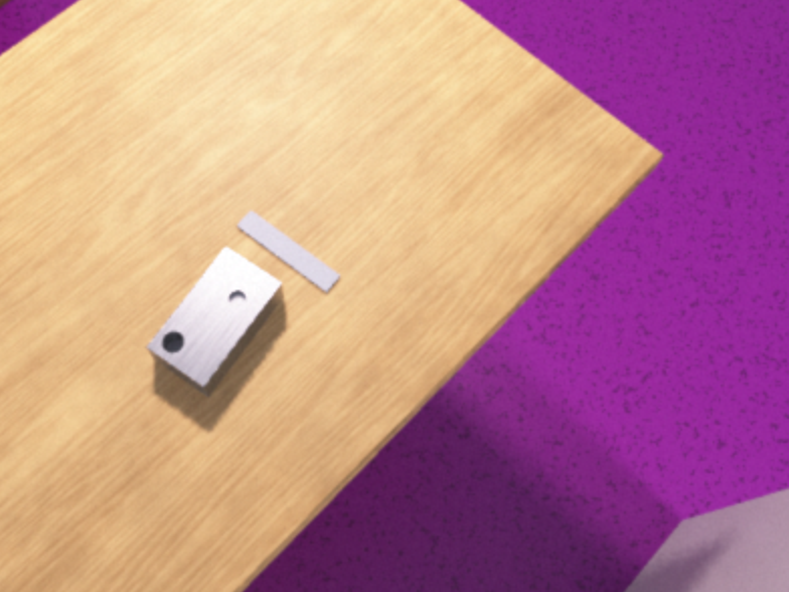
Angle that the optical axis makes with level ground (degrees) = 69 degrees
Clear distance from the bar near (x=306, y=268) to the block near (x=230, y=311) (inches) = 1.0 inches
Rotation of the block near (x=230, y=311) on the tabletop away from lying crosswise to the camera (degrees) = 58 degrees
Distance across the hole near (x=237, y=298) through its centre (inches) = 0.6 inches
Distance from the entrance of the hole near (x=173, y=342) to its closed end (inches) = 0.8 inches
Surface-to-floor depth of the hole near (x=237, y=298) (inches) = 0.2 inches
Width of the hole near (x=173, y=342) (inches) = 0.7 inches
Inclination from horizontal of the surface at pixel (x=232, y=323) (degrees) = 1 degree
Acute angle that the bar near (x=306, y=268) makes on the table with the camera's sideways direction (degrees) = 37 degrees
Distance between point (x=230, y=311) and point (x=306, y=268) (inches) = 3.3 inches
